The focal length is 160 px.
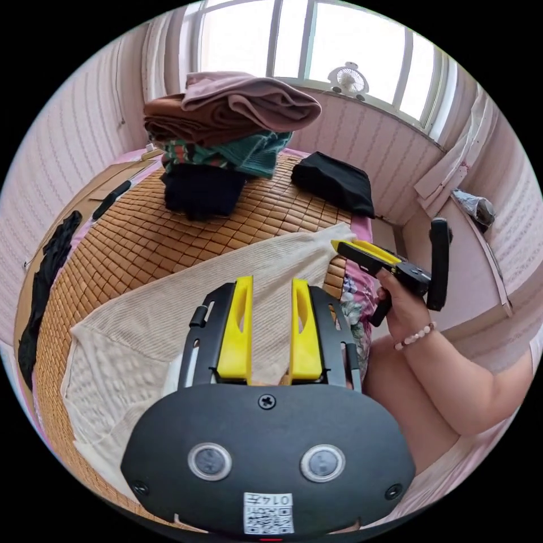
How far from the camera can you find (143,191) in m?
0.537

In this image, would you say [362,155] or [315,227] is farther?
[362,155]

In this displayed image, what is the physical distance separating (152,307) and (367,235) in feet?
2.119

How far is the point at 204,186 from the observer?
388mm

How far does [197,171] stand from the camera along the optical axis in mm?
377

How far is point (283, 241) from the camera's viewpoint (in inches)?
15.74

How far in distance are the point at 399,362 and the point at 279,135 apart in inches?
29.01

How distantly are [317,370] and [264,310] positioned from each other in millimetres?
248

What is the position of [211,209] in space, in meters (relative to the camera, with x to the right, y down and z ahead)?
(-0.179, -0.188, 0.410)

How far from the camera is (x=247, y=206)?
0.475m

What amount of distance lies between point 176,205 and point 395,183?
6.275ft

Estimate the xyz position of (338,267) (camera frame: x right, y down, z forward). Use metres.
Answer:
(0.164, -0.022, 0.386)

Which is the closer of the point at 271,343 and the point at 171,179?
the point at 271,343

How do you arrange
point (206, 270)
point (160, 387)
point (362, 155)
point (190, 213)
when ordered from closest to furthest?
point (160, 387), point (206, 270), point (190, 213), point (362, 155)

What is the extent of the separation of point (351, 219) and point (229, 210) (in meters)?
0.397

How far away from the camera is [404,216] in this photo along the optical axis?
4.822 ft

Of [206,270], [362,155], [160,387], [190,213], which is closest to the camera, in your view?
[160,387]

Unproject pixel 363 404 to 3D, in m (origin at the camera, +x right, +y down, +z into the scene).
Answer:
(0.033, 0.048, 0.042)

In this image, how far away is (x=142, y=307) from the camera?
0.282m

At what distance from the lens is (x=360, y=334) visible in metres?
0.311

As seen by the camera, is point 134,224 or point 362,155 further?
point 362,155

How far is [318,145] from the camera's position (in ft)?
3.997

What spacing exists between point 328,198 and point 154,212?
2.070ft
